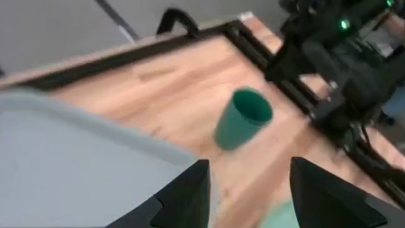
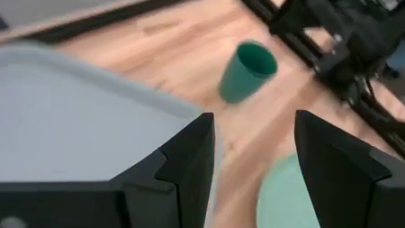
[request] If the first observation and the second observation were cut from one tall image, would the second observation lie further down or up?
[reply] down
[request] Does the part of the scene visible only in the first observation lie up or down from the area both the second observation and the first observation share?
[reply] up
